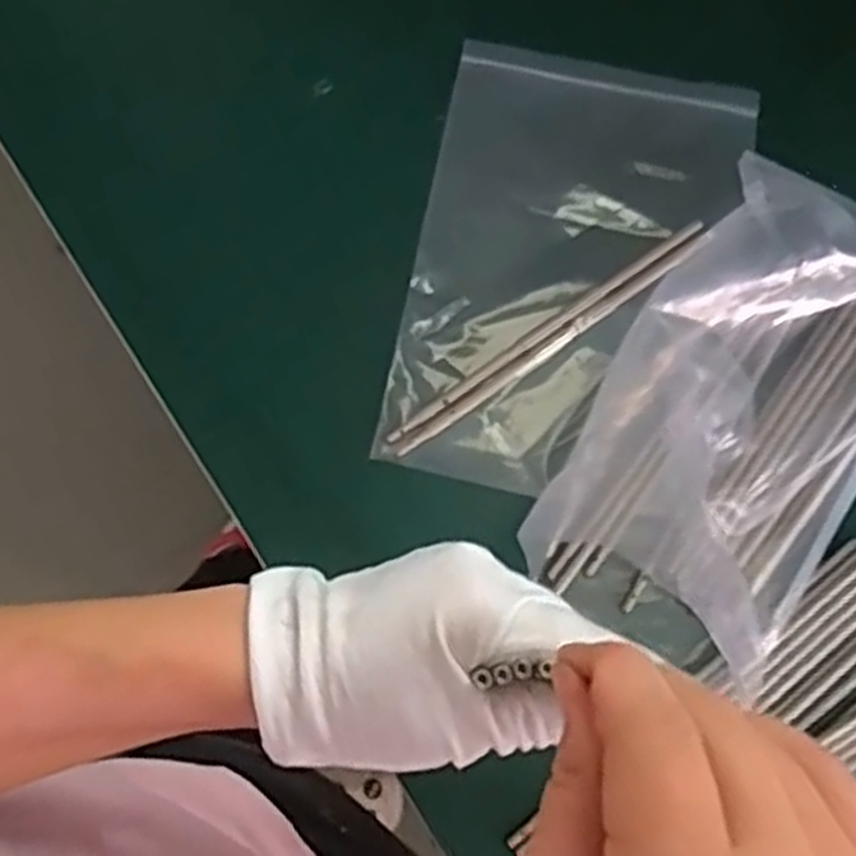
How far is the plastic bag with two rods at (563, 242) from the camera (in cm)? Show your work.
Edge pixels: (615, 70), (517, 495)
True span ≈ 27.7 cm
Apparent span = √((615 - 517)² + (495 - 70)²) = 436 px
Focal length ≈ 920 px
Depth = focal length × true span / apparent span = 920 × 27.7 / 436 = 58.4 cm
